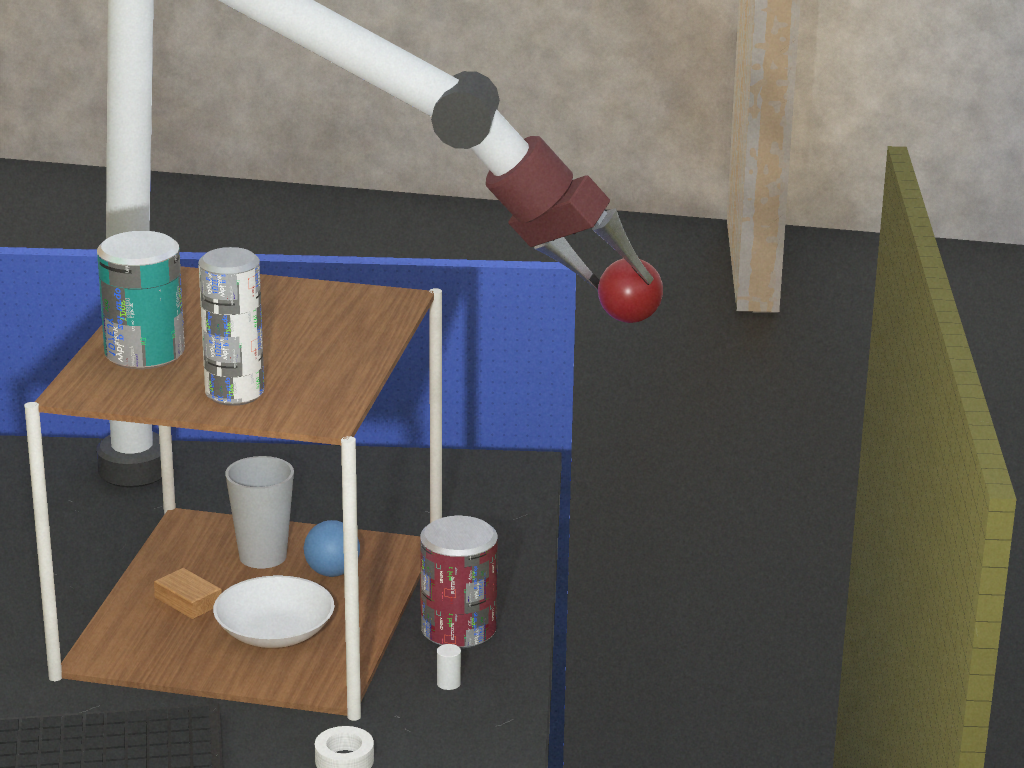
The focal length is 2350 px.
[request] Compute the depth of pixel (457,229) in camera coordinates. Report lengths in meters.
[reply] 4.95 metres
[request] What's the range from the camera to the block at pixel (186,592) (meters)?
[reply] 2.31 metres
[request] The bowl at pixel (273,610) is how far from the camera (meters)?
[reply] 2.31 metres
[request] Roughly how far is the block at pixel (186,592) from pixel (368,738) in the actual scene (meters)?
[reply] 0.30 metres
